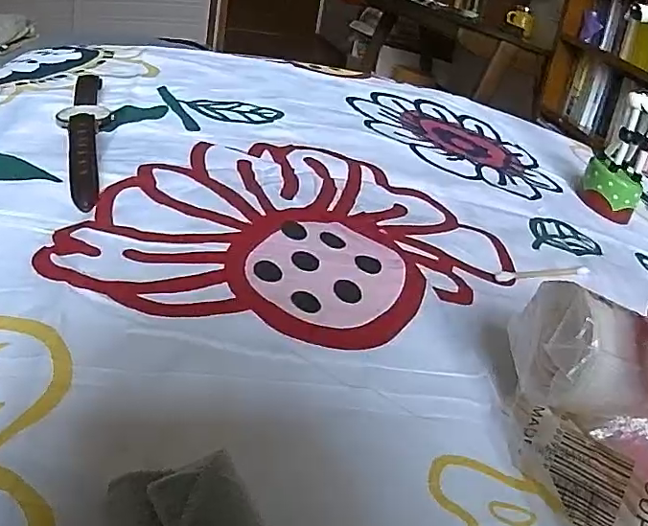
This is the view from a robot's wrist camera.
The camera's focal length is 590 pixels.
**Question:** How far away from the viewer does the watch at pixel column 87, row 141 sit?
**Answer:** about 0.257 meters

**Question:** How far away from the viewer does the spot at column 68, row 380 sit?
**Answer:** about 0.152 meters

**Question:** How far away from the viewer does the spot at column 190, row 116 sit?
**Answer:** about 0.343 meters

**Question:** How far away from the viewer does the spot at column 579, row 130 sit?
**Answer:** about 1.608 meters

